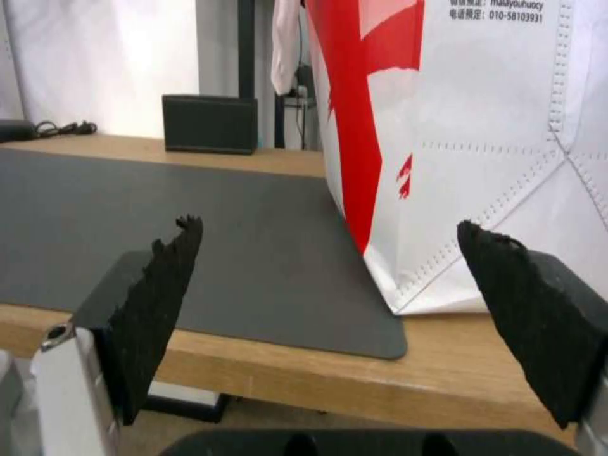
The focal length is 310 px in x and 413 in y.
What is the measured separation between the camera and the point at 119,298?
0.267 feet

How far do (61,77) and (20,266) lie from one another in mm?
804

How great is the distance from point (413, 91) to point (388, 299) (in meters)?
0.108

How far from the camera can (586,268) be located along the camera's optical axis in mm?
213

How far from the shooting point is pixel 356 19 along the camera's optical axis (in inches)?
8.33

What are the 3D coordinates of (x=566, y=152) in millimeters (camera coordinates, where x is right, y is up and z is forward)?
(171, 37, 200)

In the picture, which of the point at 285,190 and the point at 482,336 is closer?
the point at 482,336

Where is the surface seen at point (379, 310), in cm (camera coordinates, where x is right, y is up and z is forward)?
(5.5, -4.7, 22.9)

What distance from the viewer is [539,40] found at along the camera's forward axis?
188 millimetres

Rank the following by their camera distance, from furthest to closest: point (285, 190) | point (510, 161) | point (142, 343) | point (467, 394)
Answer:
point (285, 190), point (510, 161), point (467, 394), point (142, 343)

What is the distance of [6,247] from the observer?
0.305 metres

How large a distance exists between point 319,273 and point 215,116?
51.8 centimetres

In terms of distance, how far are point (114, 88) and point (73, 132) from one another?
141mm

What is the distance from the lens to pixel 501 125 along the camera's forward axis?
0.647 feet

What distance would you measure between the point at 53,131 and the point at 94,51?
0.196 meters

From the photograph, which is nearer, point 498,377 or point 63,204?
point 498,377

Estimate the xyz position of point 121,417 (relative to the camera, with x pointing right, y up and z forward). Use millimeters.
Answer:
(-49, -38, 81)

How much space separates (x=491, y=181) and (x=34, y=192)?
0.565 m

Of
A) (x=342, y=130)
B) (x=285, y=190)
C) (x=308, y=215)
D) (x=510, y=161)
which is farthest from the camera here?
(x=285, y=190)

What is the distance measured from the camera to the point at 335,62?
23.3cm

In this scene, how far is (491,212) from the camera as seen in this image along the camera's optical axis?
207 millimetres

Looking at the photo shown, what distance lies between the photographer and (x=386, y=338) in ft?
0.672

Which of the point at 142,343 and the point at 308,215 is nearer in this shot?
the point at 142,343
